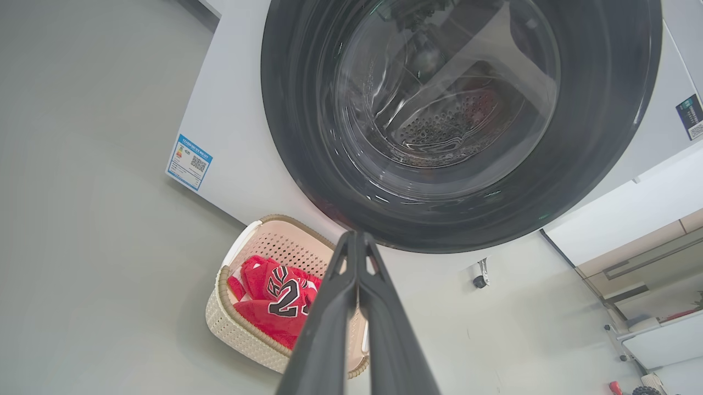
[request] Is point 451,194 more distant from the camera than 300 millimetres?
[a] Yes
[b] No
[reply] a
[request] Distance of the door at 461,120 from the lens?
[a] 198 millimetres
[b] 730 millimetres
[c] 103 millimetres
[d] 380 millimetres
[reply] d
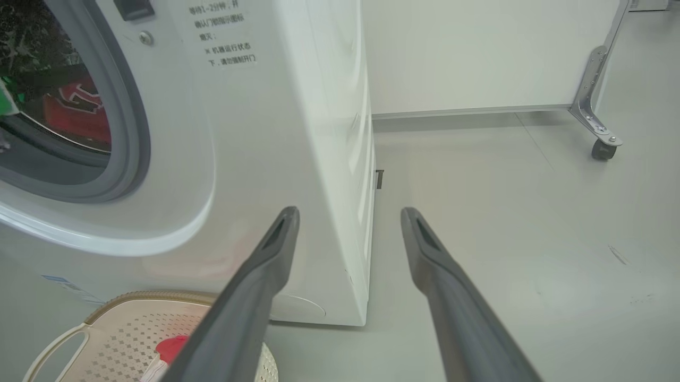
[request] Is point 229,50 more distant from the camera than 60 millimetres?
[a] Yes
[b] No
[reply] a
[request] Distance of point 176,210 from the lens?
[a] 131 millimetres
[b] 63 millimetres
[c] 575 millimetres
[d] 275 millimetres
[reply] d
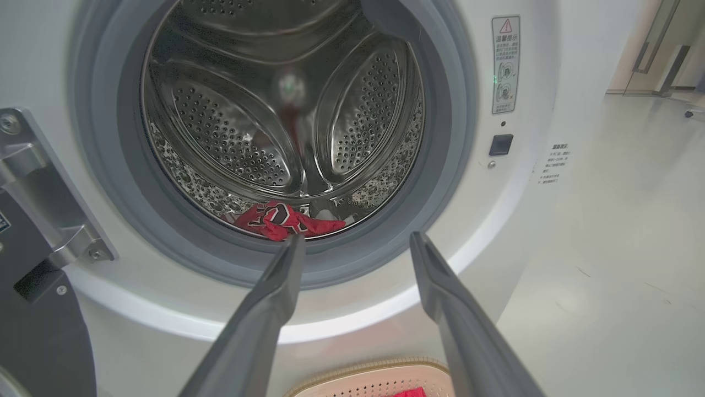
[request] Is point 605,47 more distant from the camera than 92 millimetres?
[a] No
[b] Yes
[reply] b
[request] Distance of point 123,170 from the lens?
[a] 202 millimetres
[b] 479 millimetres
[c] 311 millimetres
[d] 131 millimetres
[reply] a
